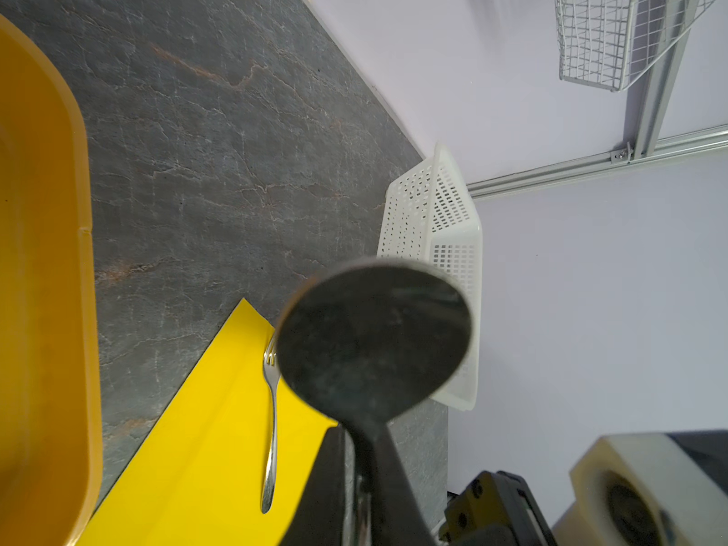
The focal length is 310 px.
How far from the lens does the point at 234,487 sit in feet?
0.882

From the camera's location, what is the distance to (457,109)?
597 millimetres

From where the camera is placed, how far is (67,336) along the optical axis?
14.8 centimetres

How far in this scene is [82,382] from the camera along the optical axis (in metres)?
0.140

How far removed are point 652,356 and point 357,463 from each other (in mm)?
774

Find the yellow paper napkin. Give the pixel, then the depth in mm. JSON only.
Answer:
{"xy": [200, 449], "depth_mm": 246}

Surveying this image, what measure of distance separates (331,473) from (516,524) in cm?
11.0

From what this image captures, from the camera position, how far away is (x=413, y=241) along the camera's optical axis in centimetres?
42.7

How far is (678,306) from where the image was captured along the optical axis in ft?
2.005

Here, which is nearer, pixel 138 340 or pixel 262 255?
pixel 138 340

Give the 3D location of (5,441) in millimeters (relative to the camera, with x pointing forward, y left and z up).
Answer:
(158, 192, -84)

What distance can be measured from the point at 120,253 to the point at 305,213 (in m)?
0.195

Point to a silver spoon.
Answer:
[373,335]

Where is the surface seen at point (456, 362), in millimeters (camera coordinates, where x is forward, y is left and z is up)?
(81, -24, -22)

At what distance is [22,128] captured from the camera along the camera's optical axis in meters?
0.157

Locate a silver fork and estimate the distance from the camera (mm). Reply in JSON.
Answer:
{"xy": [271, 469], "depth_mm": 299}

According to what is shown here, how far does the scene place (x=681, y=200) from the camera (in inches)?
25.27

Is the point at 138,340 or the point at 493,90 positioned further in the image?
the point at 493,90

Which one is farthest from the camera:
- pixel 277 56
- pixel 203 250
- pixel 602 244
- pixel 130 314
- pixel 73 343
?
pixel 602 244

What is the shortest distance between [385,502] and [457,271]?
23.21 inches
